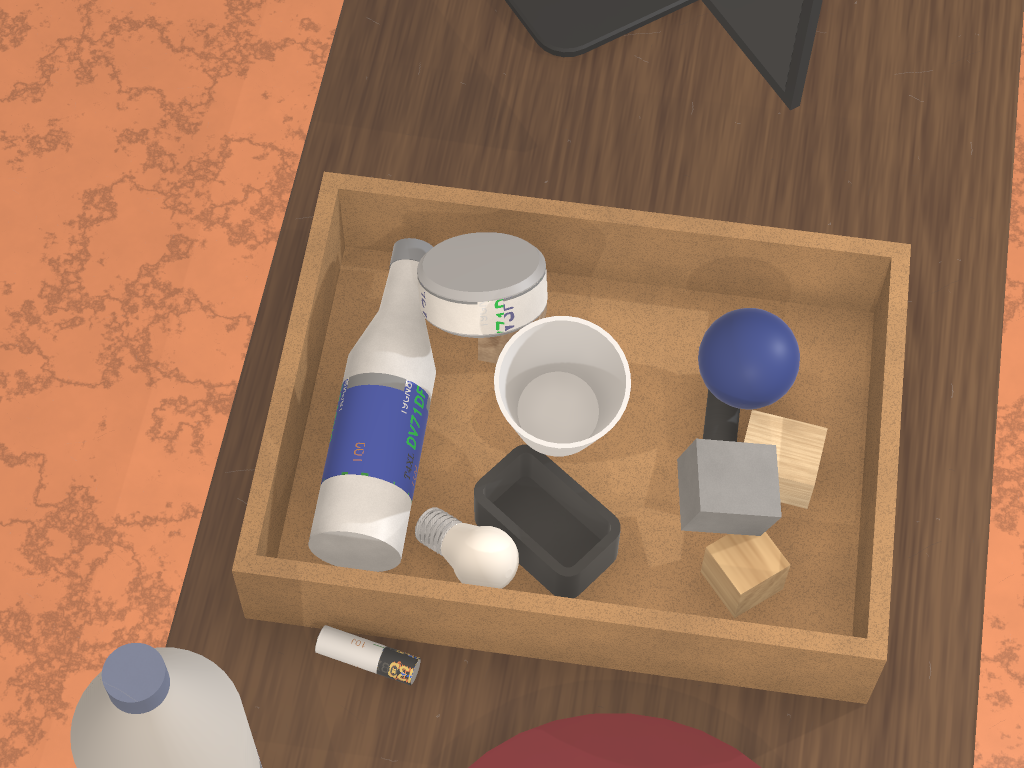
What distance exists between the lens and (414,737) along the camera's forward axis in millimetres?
1268

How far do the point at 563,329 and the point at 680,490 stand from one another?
12.7 cm

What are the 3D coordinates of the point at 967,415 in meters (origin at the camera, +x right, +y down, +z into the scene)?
(0.310, 0.021, 1.382)

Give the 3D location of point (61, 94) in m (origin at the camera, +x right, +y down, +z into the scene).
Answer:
(-0.564, -0.362, 2.538)

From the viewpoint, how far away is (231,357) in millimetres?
2356

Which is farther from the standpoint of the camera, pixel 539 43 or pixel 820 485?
pixel 539 43

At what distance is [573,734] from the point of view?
124.8cm

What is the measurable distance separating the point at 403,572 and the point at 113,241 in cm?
122.1

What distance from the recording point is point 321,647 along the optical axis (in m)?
1.281

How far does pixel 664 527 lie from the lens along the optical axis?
1.336m

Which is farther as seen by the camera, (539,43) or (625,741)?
(539,43)

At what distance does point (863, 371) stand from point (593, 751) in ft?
1.104

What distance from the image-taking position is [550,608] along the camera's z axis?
123.0cm

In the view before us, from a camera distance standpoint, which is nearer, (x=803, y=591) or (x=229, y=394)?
(x=803, y=591)

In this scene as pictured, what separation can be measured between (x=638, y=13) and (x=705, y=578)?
46.3 cm

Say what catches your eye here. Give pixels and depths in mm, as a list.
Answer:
- block (791, 453): 1324 mm
- bottle (378, 429): 1302 mm

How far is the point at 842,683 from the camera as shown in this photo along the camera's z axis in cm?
125.7

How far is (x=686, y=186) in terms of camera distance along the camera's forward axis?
147.2 centimetres
